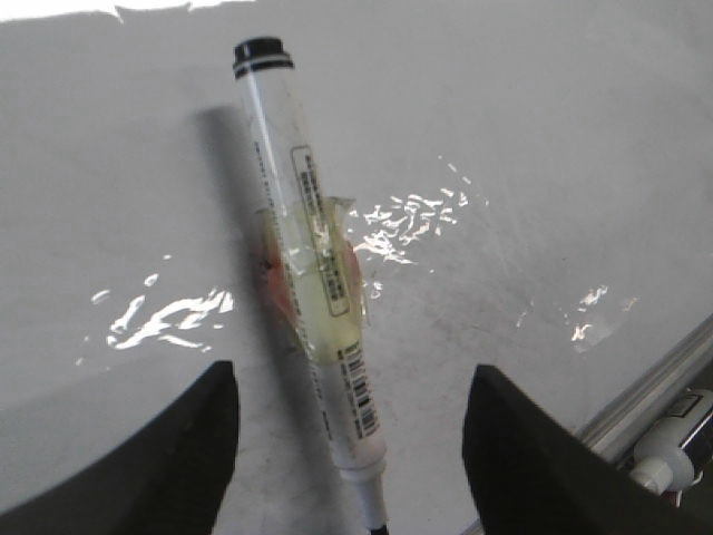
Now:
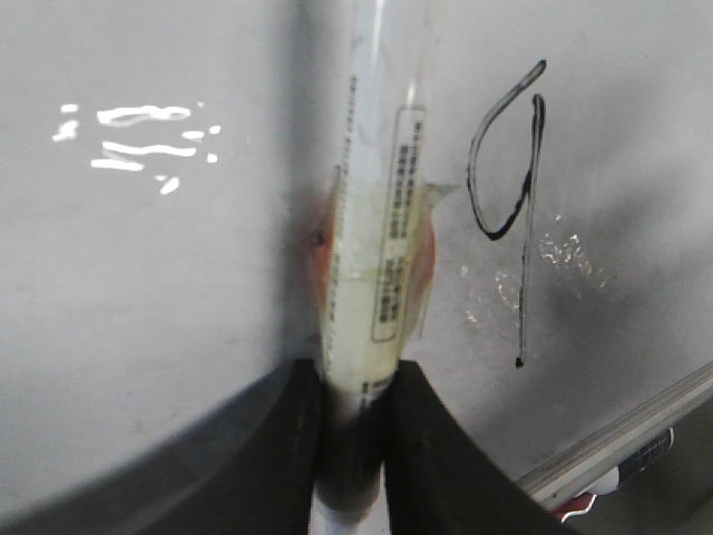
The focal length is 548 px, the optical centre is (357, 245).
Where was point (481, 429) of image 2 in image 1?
hidden
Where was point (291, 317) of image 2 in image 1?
[286, 342]
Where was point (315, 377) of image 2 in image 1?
on the gripper
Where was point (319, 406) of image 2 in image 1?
on the gripper
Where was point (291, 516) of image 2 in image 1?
on the gripper
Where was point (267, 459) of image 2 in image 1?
on the gripper
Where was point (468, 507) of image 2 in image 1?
on the gripper
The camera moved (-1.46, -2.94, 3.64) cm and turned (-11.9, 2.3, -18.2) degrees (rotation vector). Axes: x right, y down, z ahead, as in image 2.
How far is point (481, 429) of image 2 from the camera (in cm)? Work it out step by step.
Match in image 1: hidden, so can't triangulate
Estimated depth ~ 18.0 cm
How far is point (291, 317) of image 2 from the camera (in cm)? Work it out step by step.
Match in image 1: (286, 342)
Lens distortion: small
Without the rotation = (286, 342) rotated by (11.9, -2.3, 18.2) degrees = (256, 199)
Shift in y = 199 - 317 = -118 px
Pixels from centre = 199 - 245 = -46 px
Depth = (focal length * move down - pixels from centre * move ahead) / shift = (548 * (-2.94) - (-46) * 3.64) / (-118) = (-1611.12 - (-167.44)) / (-118) = -1443.68 / (-118) = 12.2 cm
